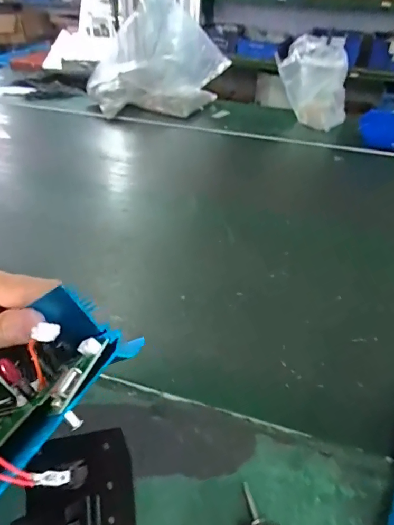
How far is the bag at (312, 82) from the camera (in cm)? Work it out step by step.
Endpoints: (312, 35), (312, 128)
Physical span ≈ 24.9 cm
Span in pixels = 128 − 35 = 93 px
Focal length ≈ 410 px
Depth = focal length × physical span / span in pixels = 410 × 24.9 / 93 = 109.8 cm
